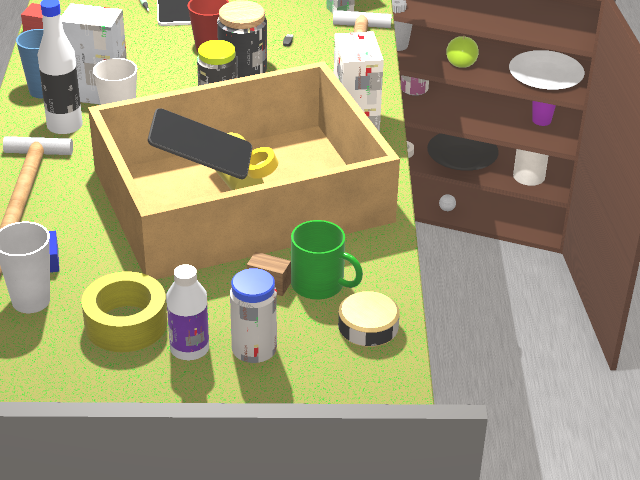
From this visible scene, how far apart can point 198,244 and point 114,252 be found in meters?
0.143

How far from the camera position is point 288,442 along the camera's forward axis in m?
1.366

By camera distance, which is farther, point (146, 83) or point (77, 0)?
point (77, 0)

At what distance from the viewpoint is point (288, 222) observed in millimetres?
1985

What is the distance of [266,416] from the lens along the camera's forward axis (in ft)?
4.410

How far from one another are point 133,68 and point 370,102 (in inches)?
15.89

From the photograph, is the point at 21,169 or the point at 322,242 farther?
the point at 21,169

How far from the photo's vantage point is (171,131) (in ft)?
6.566

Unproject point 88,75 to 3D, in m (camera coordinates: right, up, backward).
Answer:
(-0.396, 0.281, -2.281)

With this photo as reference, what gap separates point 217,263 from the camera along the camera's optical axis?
197.9 centimetres

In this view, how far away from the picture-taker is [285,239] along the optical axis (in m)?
2.003

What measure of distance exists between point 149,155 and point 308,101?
281 millimetres

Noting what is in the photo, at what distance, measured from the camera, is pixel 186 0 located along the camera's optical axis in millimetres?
2594

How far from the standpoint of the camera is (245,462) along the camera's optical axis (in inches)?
54.48

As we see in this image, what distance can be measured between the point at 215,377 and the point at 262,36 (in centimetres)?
77.1

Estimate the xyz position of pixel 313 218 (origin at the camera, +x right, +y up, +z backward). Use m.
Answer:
(-0.010, 0.032, -1.999)

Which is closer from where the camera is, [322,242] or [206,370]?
[206,370]
